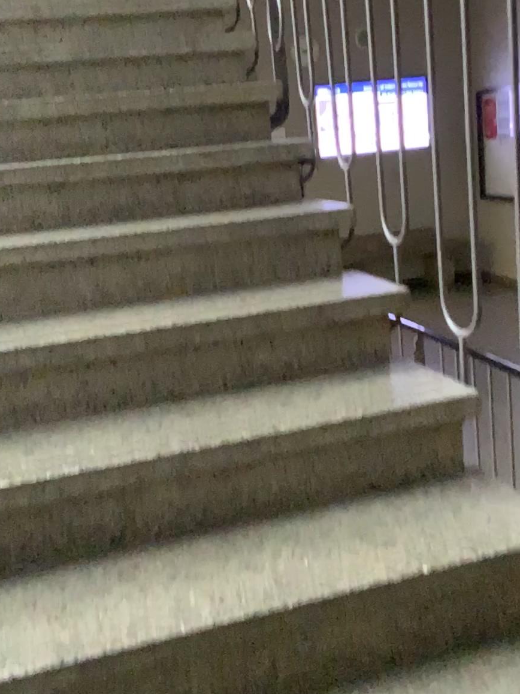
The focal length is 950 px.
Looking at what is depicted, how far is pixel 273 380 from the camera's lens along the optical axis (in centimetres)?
193

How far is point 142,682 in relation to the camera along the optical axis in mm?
1322

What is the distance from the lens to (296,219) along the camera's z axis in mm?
2196

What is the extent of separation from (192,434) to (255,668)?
48cm

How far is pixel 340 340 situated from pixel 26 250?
0.71m

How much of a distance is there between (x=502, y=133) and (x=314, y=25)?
940mm

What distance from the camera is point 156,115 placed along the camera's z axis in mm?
2702

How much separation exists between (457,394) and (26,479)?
793 mm

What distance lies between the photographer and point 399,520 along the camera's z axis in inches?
65.0

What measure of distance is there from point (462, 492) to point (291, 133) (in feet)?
3.86

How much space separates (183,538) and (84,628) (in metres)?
0.29

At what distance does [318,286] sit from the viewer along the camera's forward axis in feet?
7.00

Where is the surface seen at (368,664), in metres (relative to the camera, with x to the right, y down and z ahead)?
(0.16, 0.48, 1.44)

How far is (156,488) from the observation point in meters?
1.60

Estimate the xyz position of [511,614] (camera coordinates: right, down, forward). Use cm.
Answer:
(39, 42, 148)

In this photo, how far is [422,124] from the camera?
1.94 m

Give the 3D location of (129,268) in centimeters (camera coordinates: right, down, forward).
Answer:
(-29, -17, 213)

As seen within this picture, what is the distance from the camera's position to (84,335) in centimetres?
191
